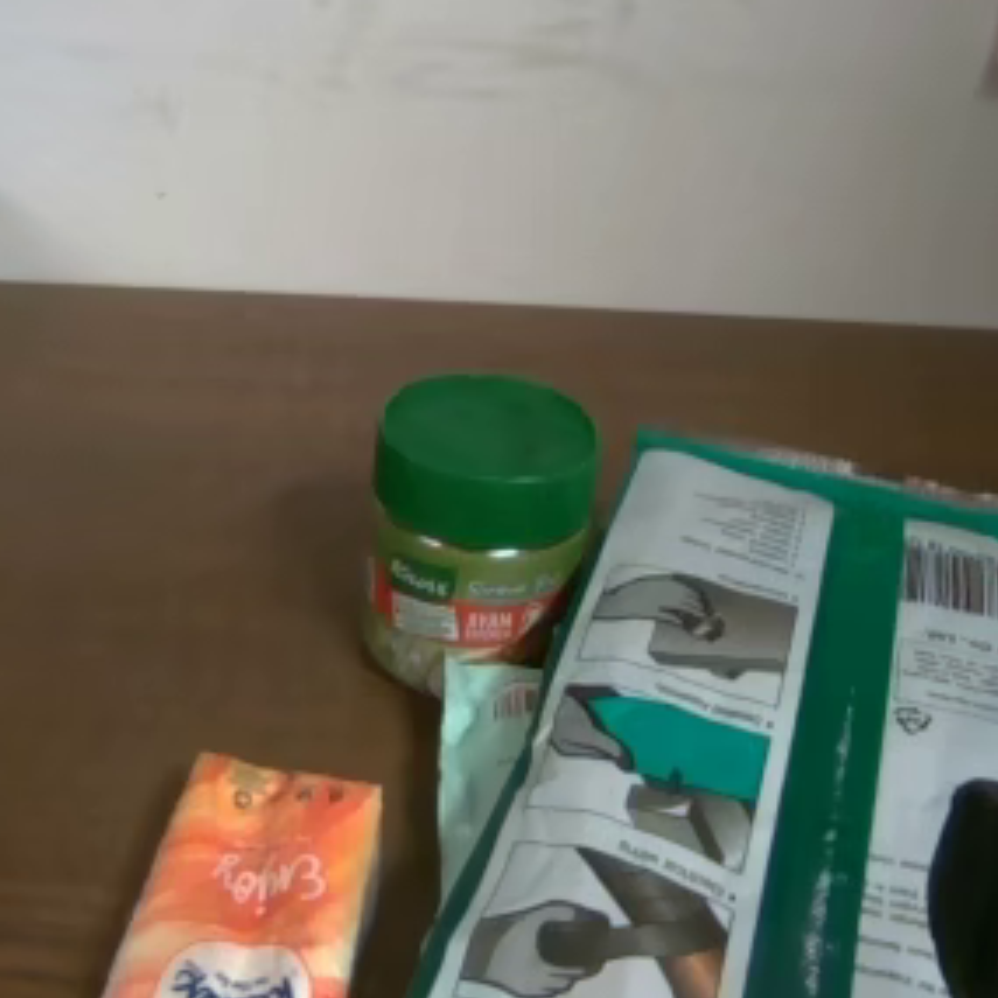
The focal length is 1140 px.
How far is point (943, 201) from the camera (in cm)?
59.4
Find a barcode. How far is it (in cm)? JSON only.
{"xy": [982, 586], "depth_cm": 31.5}
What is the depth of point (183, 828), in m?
0.272
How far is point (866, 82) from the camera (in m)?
0.564
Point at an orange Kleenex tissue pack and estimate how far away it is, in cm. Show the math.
Position in the image: (236, 957)
Edge pixels: (140, 903), (356, 946)
Span in the image = sqrt((356 - 140)^2 + (946 - 903)^2) = 220 px
Actual span: about 4.9 cm
Depth = focal length * actual span / span in the image = 1140 * 4.9 / 220 = 25.4 cm
